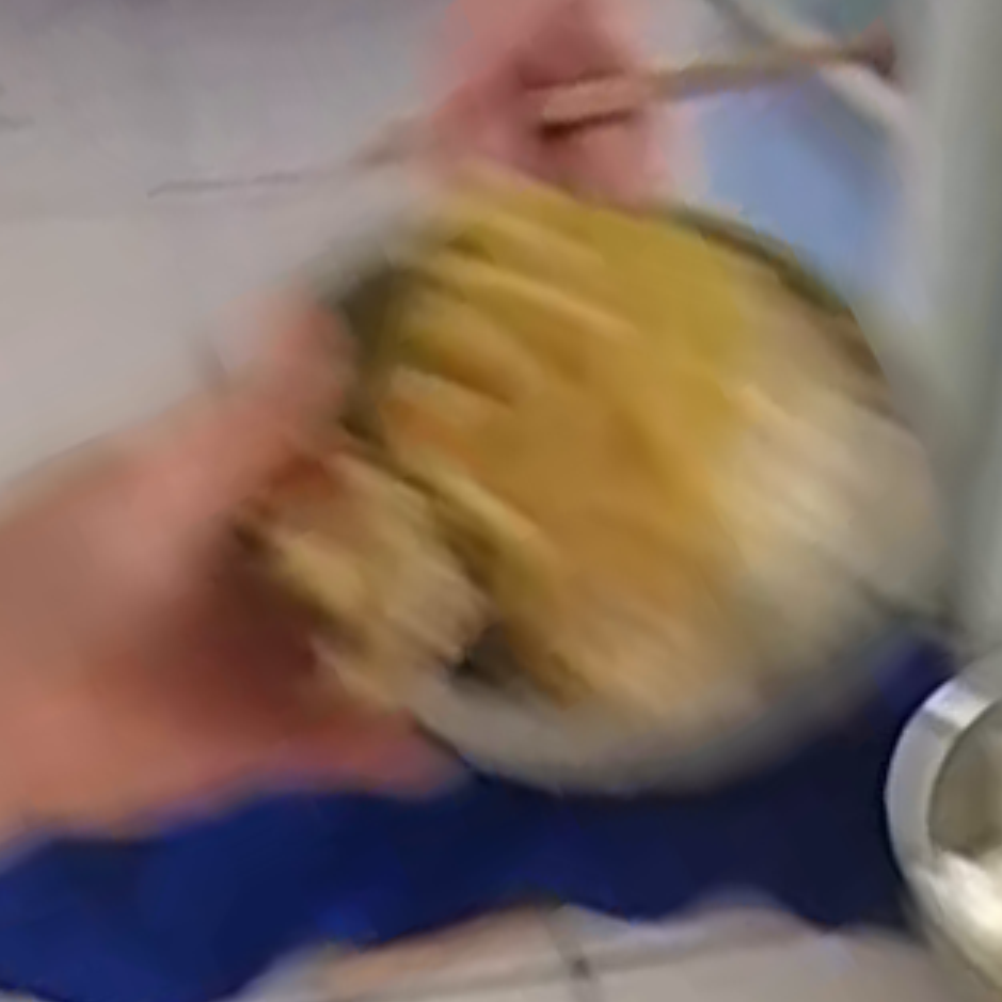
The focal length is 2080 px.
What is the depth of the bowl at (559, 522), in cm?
44.9
